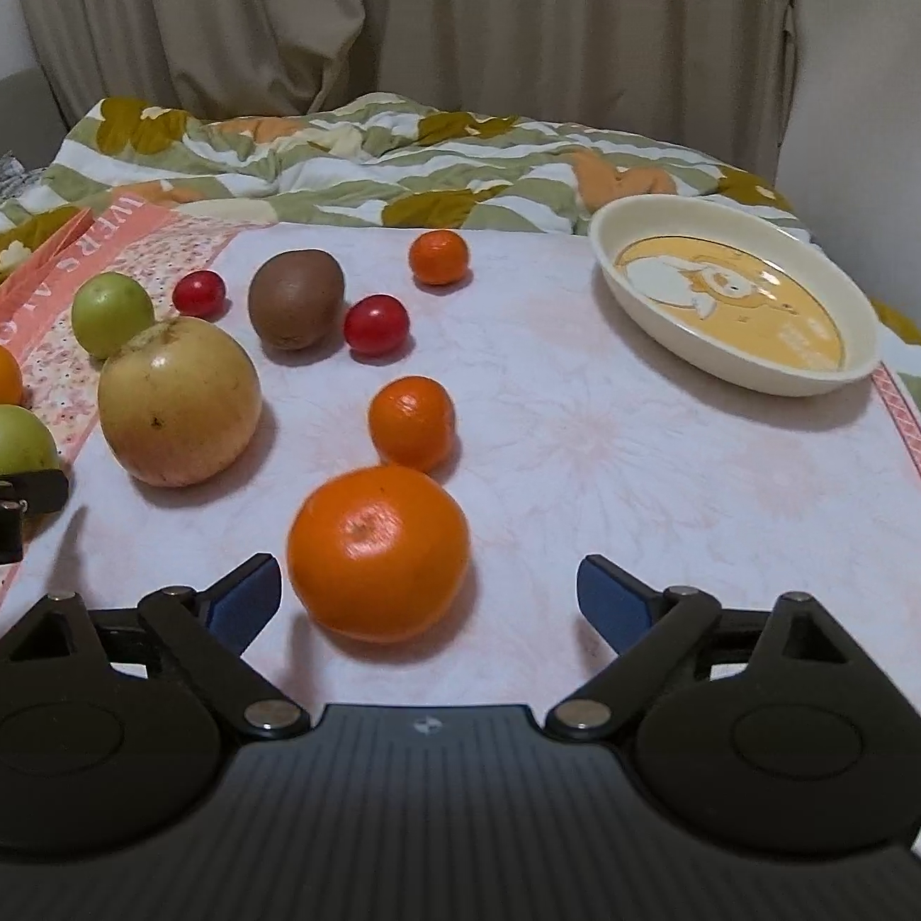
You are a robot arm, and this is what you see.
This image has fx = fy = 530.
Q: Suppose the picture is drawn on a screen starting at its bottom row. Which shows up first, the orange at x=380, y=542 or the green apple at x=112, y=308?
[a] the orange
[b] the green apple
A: a
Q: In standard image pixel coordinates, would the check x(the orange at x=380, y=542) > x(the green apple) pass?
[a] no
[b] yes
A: b
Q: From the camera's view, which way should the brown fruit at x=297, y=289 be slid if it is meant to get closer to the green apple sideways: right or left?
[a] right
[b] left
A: b
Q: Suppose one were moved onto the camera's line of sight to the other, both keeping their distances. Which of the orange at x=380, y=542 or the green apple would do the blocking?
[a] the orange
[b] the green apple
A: a
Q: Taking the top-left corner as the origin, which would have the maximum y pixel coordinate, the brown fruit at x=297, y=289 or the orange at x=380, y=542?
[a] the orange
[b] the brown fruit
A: a
